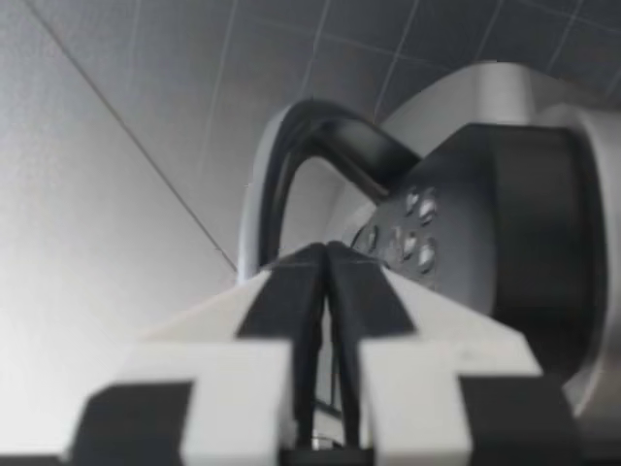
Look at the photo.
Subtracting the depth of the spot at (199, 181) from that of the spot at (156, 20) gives -5.4 cm.
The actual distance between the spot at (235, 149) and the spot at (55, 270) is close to 14.5 cm.
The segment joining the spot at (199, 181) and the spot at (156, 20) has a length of 9.9 cm.
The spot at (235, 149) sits 37.7 cm from the camera.
